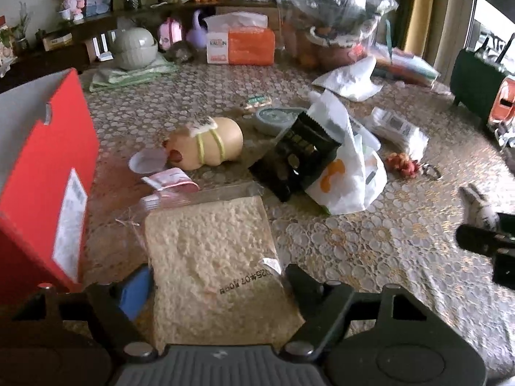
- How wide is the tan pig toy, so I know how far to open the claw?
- 43 mm
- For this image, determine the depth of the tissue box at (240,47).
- 455 mm
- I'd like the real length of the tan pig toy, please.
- 76 mm
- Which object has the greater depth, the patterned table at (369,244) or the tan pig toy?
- the tan pig toy
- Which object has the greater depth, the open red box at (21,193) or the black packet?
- the black packet
